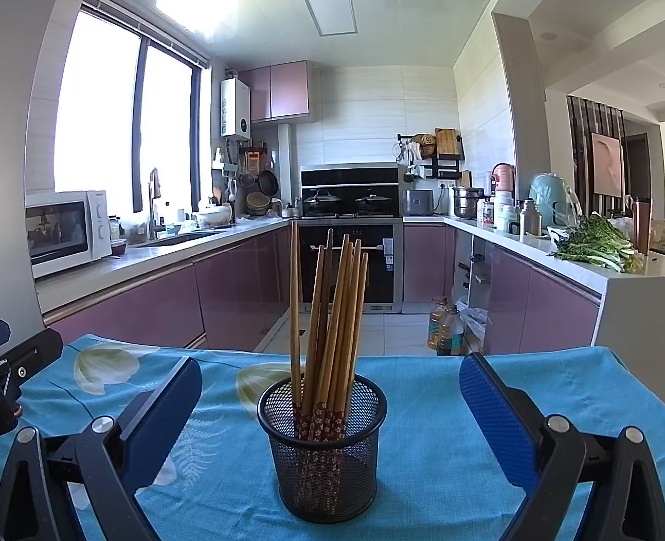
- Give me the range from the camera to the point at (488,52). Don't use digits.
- one hundred fifty-nine centimetres
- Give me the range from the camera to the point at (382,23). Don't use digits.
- one hundred eighty centimetres
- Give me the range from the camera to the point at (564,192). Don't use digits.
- one hundred thirty centimetres
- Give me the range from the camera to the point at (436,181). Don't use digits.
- two hundred seventy-six centimetres
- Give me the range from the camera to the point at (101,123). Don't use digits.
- one hundred twenty-five centimetres
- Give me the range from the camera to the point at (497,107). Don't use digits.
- one hundred sixty-eight centimetres
